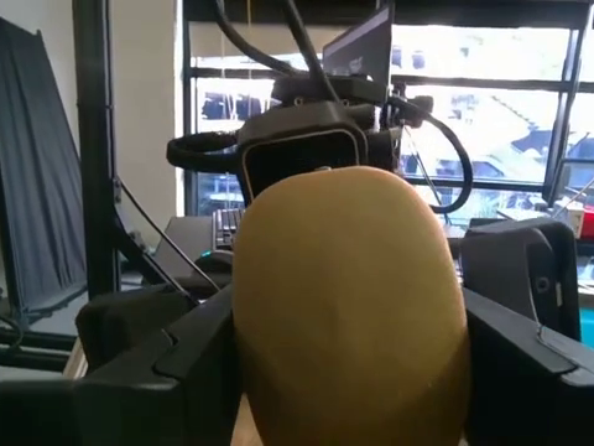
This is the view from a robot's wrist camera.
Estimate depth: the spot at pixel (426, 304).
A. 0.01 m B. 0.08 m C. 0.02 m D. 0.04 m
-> B
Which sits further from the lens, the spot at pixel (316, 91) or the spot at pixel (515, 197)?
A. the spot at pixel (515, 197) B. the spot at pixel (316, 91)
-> A
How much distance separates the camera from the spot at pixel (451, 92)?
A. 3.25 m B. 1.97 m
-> A
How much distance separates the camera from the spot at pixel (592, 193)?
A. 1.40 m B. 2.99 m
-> B
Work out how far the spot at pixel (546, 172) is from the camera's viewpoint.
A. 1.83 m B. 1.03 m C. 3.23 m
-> C
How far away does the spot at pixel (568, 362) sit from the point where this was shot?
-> 0.06 m.
